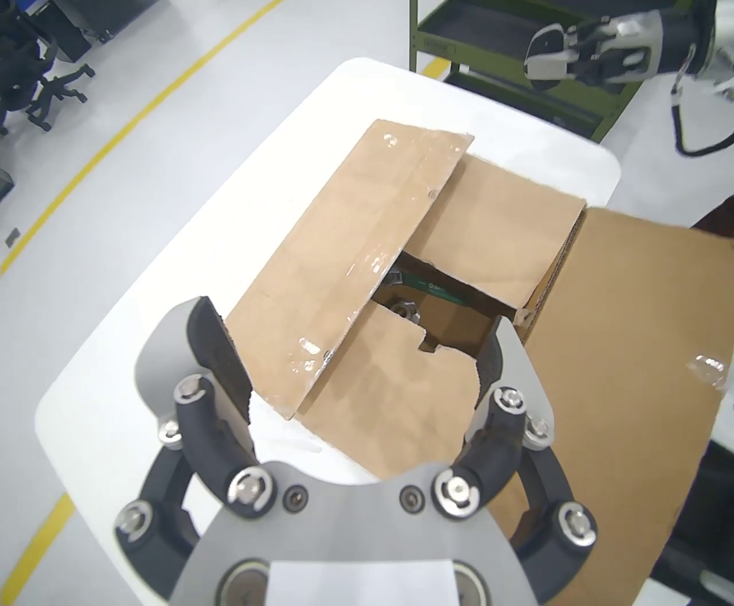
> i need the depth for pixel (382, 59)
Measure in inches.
Around 58.4 inches
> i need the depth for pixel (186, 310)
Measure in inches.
Around 3.7 inches
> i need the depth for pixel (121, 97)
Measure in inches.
Around 69.7 inches
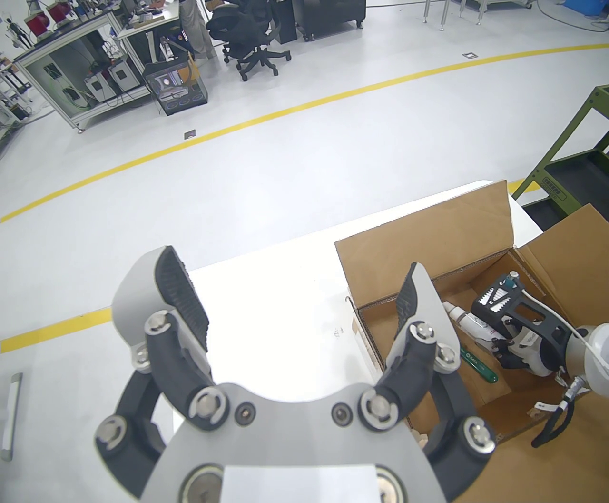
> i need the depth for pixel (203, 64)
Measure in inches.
Around 117.1 inches
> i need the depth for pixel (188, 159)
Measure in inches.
Around 78.1 inches
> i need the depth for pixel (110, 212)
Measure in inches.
Around 71.6 inches
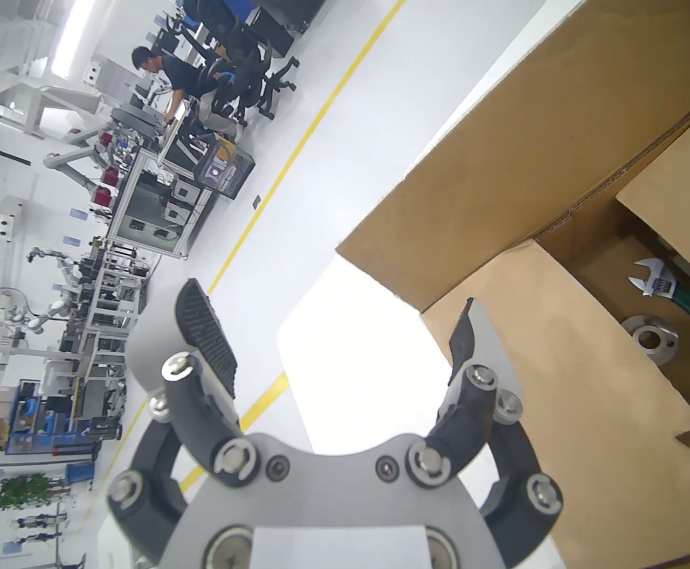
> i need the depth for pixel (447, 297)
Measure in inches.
Around 10.1 inches
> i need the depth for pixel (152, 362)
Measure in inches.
Around 3.4 inches
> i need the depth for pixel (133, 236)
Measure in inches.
Around 122.1 inches
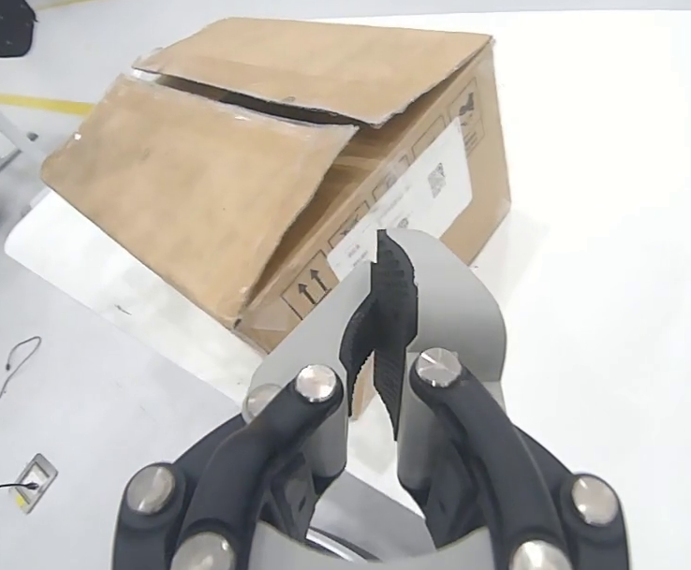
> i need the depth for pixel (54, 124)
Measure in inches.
Around 100.5 inches
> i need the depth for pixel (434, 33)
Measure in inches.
Around 11.7 inches
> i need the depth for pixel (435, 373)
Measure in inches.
Around 3.3 inches
